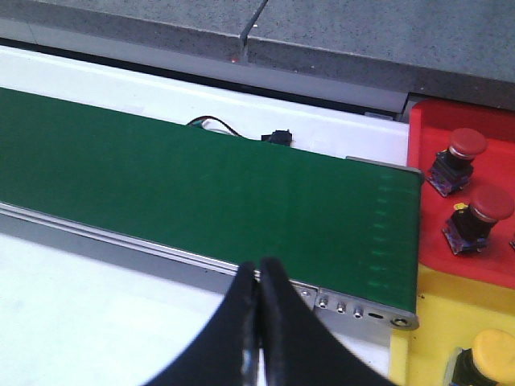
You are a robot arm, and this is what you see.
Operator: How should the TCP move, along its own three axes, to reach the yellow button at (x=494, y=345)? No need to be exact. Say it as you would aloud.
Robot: Seventeen centimetres right; fourteen centimetres down; thirteen centimetres forward.
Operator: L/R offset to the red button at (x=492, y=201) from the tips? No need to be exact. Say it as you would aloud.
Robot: Twenty-one centimetres right.
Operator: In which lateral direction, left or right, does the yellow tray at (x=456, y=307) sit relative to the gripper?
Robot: Right.
